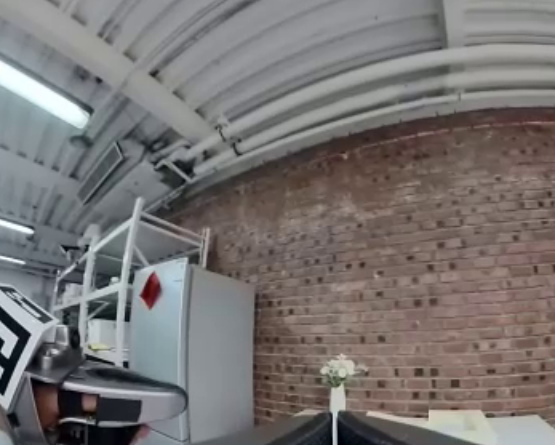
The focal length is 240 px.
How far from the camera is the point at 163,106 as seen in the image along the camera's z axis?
5.931ft

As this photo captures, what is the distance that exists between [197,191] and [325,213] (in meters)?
1.45

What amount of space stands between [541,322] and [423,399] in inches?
27.42

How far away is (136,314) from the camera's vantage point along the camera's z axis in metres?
1.24

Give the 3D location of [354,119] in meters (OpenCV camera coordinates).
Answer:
(0.451, -0.669, 1.494)

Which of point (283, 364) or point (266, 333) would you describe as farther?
point (266, 333)

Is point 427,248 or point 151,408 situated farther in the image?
point 427,248

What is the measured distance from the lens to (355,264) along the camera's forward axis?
1268 mm

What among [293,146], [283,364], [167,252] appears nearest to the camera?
[283,364]

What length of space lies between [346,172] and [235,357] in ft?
4.33

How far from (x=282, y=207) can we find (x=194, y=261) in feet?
2.92

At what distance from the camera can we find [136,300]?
4.193 feet

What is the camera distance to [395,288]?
1089 millimetres

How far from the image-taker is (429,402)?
756 mm

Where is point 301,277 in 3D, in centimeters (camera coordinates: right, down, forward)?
(13.8, 32.7, 142.8)

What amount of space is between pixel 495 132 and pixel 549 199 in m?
0.53

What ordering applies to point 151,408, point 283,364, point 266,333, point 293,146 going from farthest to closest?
point 293,146 > point 266,333 > point 283,364 > point 151,408

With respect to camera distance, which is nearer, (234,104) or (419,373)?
(419,373)

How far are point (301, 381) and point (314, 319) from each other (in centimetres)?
37.3

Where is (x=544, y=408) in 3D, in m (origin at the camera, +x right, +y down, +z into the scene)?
(1.157, 0.751, 0.426)

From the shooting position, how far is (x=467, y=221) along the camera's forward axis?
101.7 centimetres

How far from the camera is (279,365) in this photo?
127.8 centimetres

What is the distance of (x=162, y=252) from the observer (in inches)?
83.57
